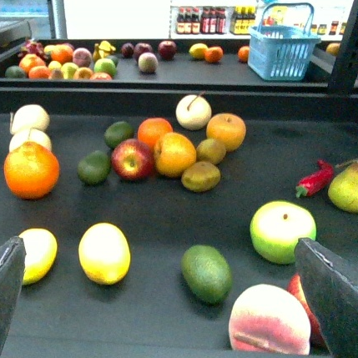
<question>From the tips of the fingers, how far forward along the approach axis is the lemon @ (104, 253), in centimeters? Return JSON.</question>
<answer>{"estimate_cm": 24.3}</answer>
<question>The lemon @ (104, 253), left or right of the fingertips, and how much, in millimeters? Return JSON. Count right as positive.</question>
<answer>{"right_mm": -41}</answer>
